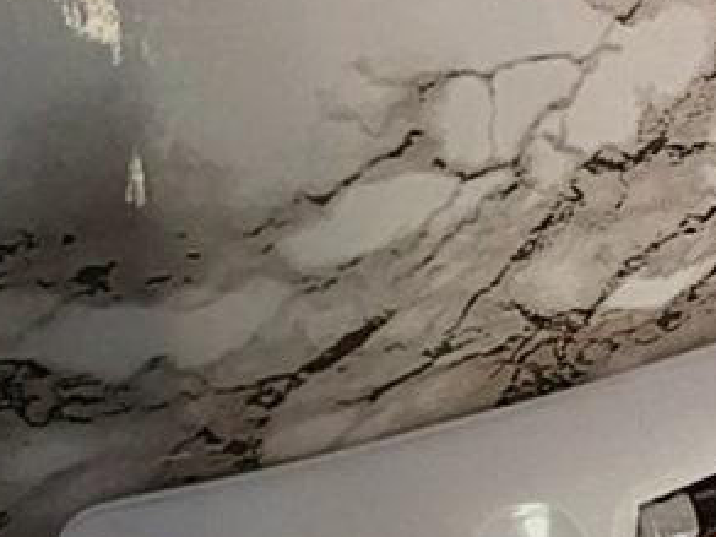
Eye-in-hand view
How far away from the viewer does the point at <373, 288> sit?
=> About 10.5 cm.
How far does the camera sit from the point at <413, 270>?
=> I'd say 10.7 cm.
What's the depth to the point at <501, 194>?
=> The point at <501, 194> sits about 11.0 cm away.
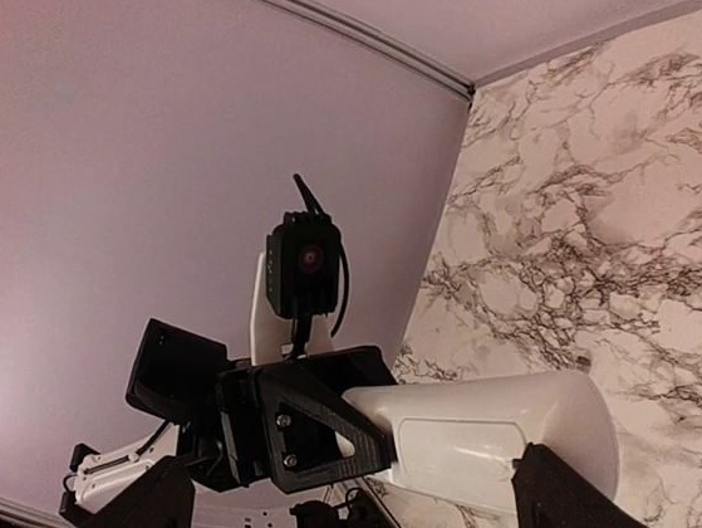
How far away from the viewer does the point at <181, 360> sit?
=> About 27.0 cm.
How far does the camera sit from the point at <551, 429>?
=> I'd say 9.3 cm.
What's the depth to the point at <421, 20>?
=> The point at <421, 20> sits about 62.5 cm away.
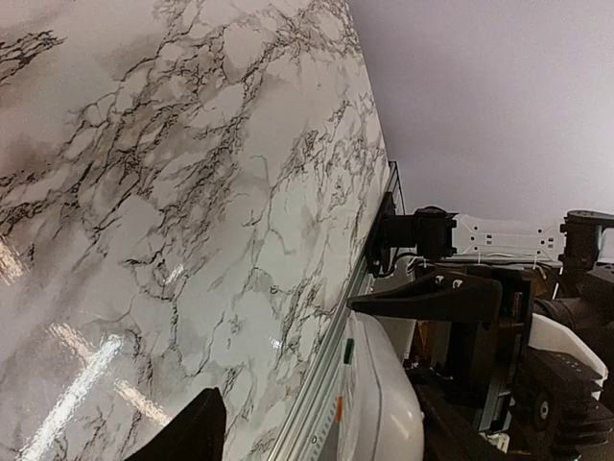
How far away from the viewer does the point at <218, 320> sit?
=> About 23.6 cm.
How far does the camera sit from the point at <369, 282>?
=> I'd say 55.8 cm.
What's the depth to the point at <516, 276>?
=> The point at <516, 276> sits about 15.2 cm away.
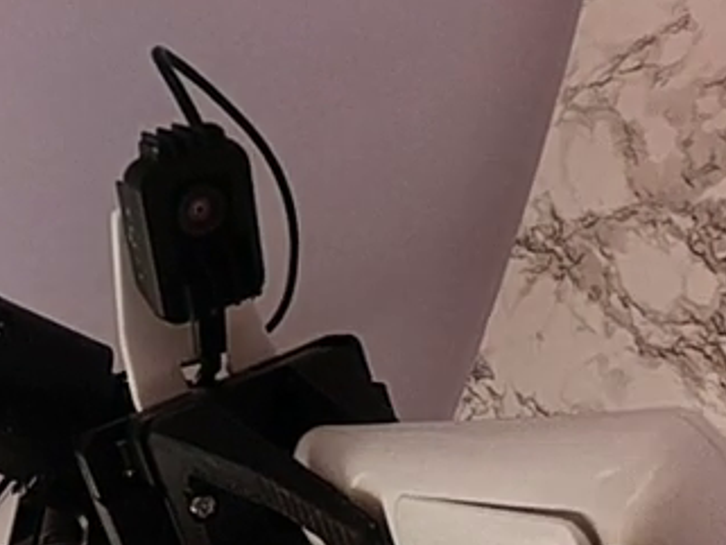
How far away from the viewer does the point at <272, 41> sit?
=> About 68.2 cm.
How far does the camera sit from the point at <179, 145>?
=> I'd say 20.8 cm.
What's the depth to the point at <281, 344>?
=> The point at <281, 344> sits about 72.5 cm away.
